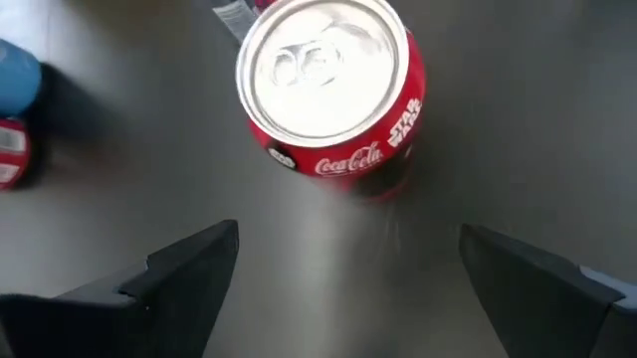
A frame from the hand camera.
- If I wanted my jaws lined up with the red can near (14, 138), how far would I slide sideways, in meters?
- 0.271 m left or so.
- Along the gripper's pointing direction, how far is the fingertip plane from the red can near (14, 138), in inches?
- Looks like 6.6 in.
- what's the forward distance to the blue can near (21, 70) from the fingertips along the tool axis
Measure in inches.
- The blue can near (21, 70): 7.4 in.
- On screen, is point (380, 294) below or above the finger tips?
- In the picture, point (380, 294) is below the finger tips.
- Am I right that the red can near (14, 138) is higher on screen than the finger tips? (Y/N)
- Y.
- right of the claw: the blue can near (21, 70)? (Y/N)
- N
